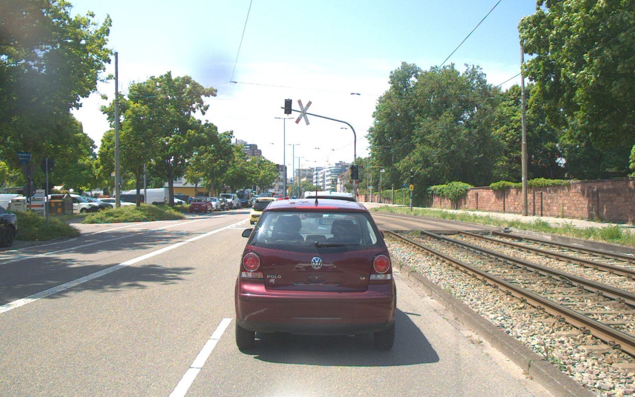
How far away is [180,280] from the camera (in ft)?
33.0

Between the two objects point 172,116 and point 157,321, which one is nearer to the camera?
point 157,321

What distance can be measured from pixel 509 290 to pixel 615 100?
18.3 meters

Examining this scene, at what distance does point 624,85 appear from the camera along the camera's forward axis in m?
20.2

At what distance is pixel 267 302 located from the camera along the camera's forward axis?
16.8 feet

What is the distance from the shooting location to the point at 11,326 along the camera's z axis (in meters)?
6.40

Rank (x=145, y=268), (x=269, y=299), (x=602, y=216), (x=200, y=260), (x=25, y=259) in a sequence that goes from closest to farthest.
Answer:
(x=269, y=299) → (x=145, y=268) → (x=200, y=260) → (x=25, y=259) → (x=602, y=216)

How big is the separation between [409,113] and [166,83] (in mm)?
33066

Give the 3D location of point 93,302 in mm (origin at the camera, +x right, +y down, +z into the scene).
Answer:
(-3113, 1382, 7757)

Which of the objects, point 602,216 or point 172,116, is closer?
point 602,216

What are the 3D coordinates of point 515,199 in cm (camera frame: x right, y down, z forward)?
(1418, 5, 3996)

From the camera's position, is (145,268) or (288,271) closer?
(288,271)

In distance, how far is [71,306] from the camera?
25.3 ft

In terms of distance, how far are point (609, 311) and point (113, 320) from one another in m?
6.62

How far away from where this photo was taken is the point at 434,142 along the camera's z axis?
228ft

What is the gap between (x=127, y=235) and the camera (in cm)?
2310

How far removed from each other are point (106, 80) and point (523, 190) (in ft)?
85.7

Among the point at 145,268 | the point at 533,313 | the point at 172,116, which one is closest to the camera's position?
the point at 533,313

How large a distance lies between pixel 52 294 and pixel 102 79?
17.2 meters

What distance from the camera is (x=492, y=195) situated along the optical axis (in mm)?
45024

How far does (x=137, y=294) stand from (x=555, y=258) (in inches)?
412

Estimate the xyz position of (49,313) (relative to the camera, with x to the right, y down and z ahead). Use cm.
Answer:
(-341, 139, 709)

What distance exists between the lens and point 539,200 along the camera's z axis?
1392 inches
